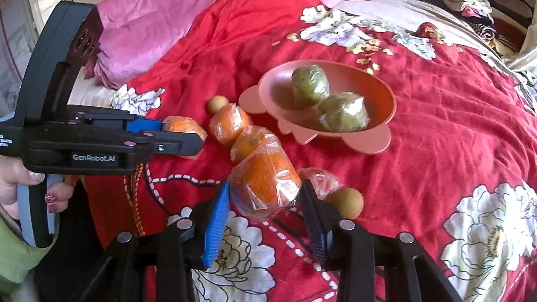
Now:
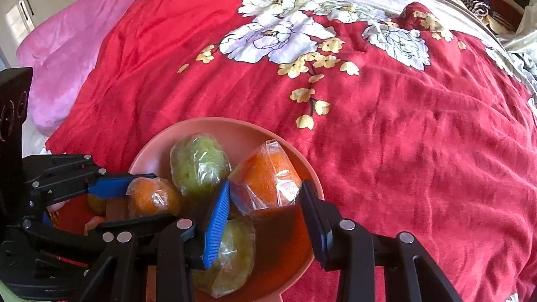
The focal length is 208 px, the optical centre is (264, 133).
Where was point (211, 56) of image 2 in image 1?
[296, 39]
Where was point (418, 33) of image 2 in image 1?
[427, 40]
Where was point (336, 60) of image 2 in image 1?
[379, 48]
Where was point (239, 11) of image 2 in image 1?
[301, 18]
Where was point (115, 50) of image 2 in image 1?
[207, 25]
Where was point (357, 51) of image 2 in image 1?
[390, 45]
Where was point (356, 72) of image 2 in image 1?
[391, 54]
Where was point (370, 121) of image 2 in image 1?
[403, 74]
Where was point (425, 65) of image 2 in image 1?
[432, 58]
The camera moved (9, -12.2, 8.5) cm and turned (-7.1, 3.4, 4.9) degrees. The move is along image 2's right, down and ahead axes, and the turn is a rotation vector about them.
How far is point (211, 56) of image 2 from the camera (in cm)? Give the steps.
In image 1: (296, 39)
Lens distortion: too large to triangulate
Depth by eye ≈ 24.5 cm
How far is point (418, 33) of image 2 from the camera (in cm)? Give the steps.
In image 1: (427, 40)
Lens distortion: too large to triangulate
Depth by eye ≈ 22.0 cm
